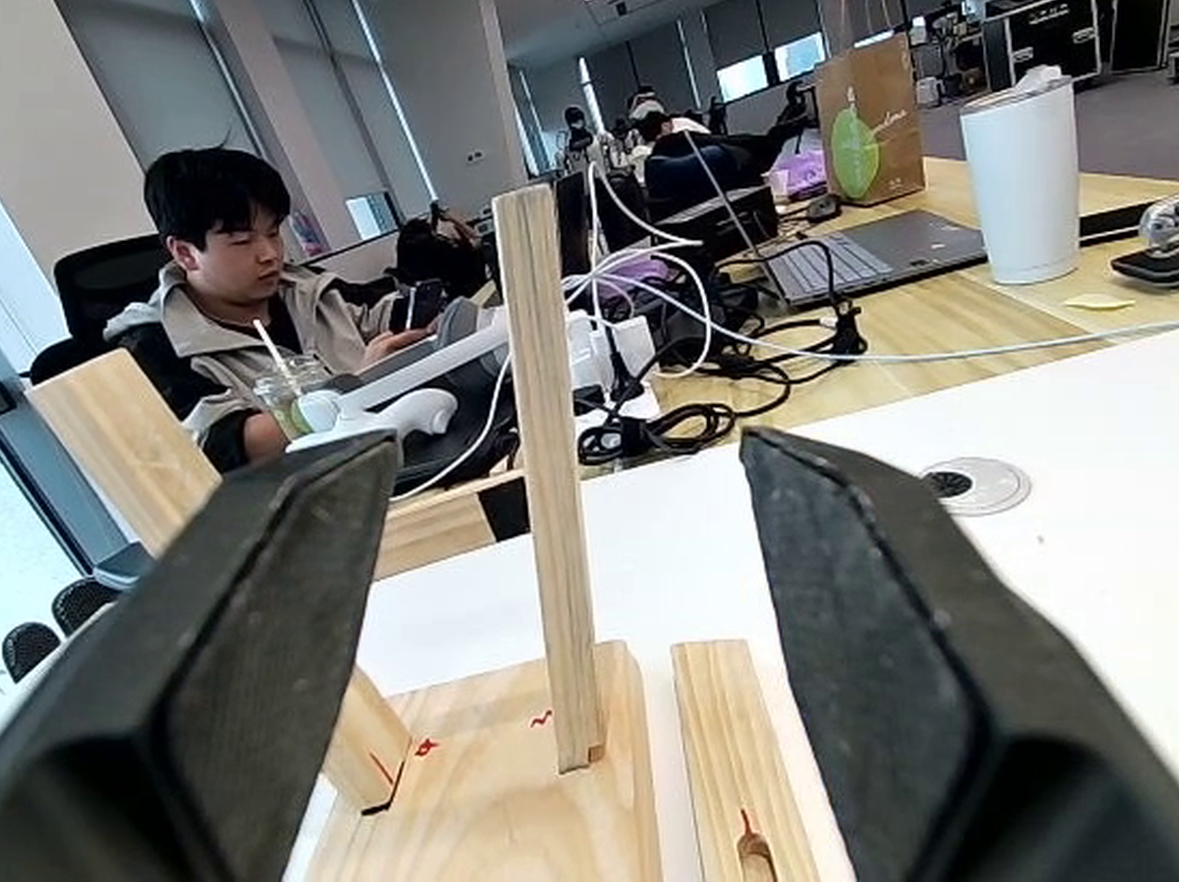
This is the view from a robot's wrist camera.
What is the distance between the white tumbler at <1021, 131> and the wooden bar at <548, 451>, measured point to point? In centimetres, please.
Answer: Somewhere around 60.1 centimeters.
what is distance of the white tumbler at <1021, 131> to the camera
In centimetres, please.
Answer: Close to 57.9 centimeters.
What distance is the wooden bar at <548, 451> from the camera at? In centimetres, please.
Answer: About 22.1 centimeters from the camera.
